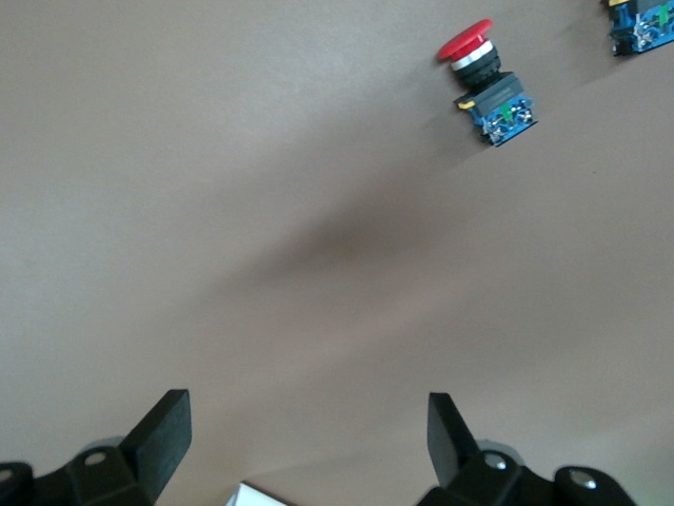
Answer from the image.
[request] Please say if the red-capped button is on the left or right of the tool.
[reply] right
[request] What's the along-axis gap between the gripper tips and the red-capped button (cm)? Just the number.
[reply] 11.7
[request] Going by the picture from the wrist, should the gripper shift up or shift down to point at the red-capped button?
[reply] up
